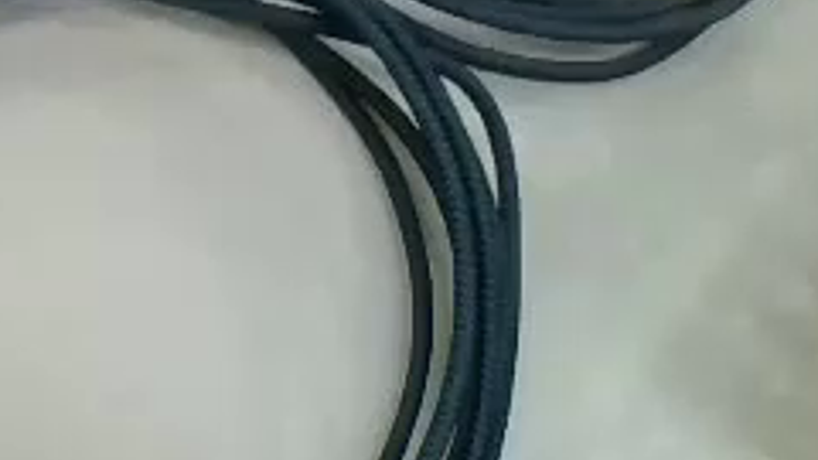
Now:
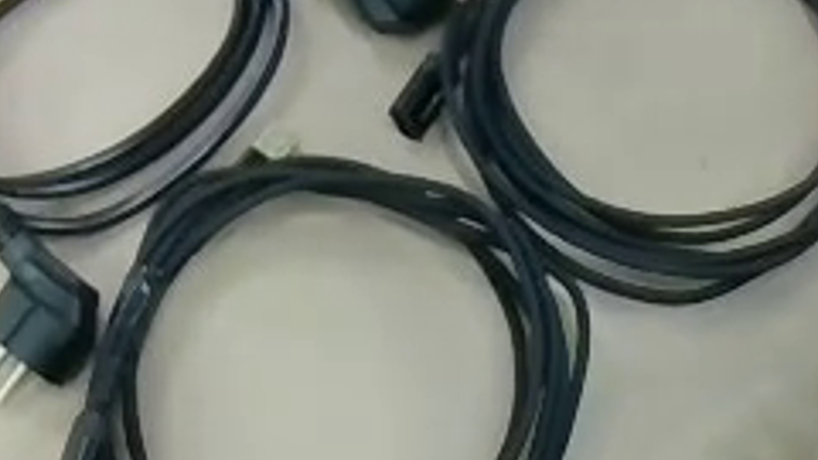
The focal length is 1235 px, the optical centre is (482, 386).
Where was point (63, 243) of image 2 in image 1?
out of view
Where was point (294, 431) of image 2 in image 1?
[75, 388]
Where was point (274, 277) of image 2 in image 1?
out of view
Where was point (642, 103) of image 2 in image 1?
out of view
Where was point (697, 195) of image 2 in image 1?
out of view
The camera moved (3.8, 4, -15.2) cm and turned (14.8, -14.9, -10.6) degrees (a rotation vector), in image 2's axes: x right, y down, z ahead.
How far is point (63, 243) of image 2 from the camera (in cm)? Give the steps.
Same point in image 1: out of view, so can't triangulate
Estimated depth ≈ 43.4 cm
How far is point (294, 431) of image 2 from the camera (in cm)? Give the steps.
Same point in image 1: (75, 388)
Lens distortion: too large to triangulate
Estimated depth ≈ 40.3 cm
